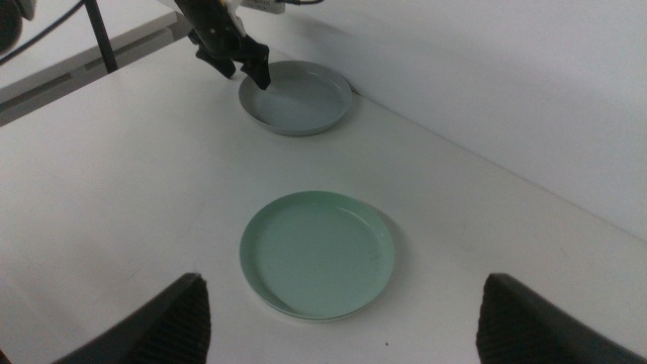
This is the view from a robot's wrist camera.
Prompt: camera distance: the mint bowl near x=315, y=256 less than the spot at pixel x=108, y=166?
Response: yes

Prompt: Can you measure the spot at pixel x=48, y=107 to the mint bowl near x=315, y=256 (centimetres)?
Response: About 50.1 cm.

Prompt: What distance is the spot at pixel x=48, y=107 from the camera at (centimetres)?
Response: The depth is 72.1 cm.

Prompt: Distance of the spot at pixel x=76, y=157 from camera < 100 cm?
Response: yes

